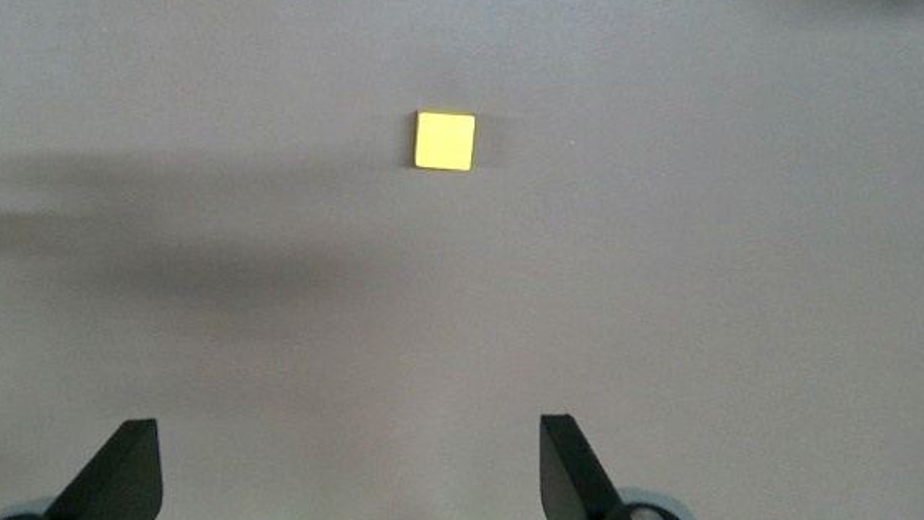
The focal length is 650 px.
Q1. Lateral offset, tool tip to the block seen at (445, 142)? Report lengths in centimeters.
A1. 6.1 right

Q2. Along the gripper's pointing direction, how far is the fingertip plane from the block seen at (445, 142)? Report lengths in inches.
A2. 16.8

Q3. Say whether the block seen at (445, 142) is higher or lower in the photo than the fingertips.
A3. higher

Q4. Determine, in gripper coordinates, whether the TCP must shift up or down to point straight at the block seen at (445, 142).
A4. up

